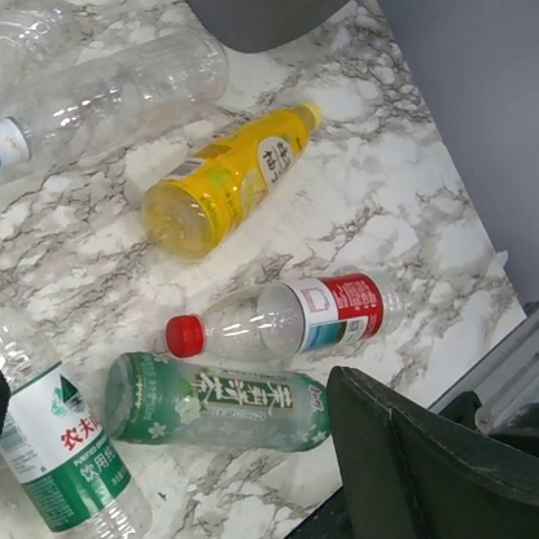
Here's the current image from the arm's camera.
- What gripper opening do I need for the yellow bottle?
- Around 0.061m across.
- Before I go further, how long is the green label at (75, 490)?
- Estimated 0.058m.
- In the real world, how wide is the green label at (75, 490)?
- Roughly 0.038m.
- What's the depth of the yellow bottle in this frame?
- Around 0.410m.
